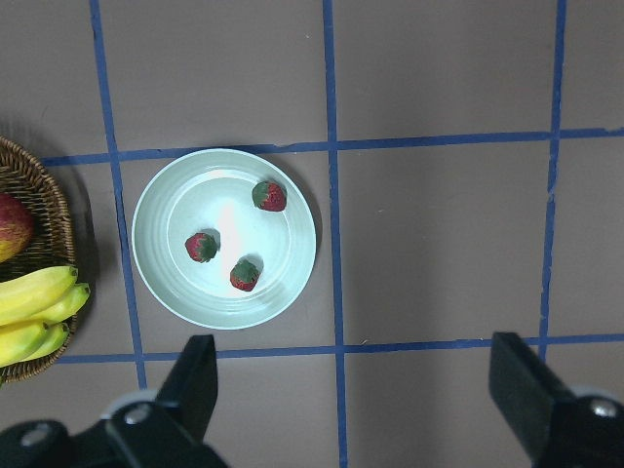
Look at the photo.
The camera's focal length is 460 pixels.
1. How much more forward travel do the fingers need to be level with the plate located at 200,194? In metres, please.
Around 0.343 m
